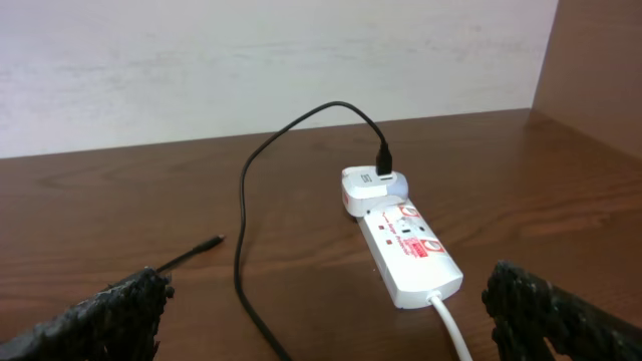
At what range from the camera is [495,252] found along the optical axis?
1.090 feet

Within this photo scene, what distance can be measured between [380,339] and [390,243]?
0.293 feet

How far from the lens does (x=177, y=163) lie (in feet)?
1.721

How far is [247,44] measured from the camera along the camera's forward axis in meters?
0.531

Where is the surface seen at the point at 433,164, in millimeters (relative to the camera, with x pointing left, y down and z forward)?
(-175, -21, 489)

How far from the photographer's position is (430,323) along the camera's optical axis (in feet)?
0.863

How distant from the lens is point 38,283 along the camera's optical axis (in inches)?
12.66

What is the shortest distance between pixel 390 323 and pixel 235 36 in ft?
1.550

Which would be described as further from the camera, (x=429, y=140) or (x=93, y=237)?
(x=429, y=140)

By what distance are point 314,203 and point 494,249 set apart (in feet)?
0.685

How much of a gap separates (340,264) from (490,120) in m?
0.481

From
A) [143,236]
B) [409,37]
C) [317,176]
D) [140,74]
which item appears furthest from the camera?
[409,37]

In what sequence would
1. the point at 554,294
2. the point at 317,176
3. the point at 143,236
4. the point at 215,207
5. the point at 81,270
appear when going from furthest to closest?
the point at 317,176 > the point at 215,207 > the point at 143,236 > the point at 81,270 > the point at 554,294

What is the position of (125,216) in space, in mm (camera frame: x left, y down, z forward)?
(244, 47, 411)

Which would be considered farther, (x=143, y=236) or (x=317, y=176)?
(x=317, y=176)

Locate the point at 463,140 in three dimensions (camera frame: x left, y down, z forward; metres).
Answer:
(-0.250, -0.065, 0.556)

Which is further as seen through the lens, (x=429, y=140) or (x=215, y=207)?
(x=429, y=140)

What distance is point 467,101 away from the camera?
2.141 ft

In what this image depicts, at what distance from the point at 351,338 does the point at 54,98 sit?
22.96 inches

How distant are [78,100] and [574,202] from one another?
0.739 meters

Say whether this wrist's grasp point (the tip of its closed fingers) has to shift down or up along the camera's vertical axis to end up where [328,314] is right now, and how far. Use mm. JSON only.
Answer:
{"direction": "down", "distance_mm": 80}

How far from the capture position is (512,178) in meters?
0.449

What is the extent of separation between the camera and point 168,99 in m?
0.552

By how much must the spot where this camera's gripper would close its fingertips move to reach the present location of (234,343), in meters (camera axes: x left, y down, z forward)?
(0.066, 0.096, 0.163)

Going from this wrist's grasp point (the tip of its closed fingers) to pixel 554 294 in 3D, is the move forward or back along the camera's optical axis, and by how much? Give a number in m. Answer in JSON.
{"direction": "back", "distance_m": 0.023}

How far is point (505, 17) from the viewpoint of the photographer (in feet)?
1.907

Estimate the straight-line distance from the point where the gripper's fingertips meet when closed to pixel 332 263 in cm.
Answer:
23.7
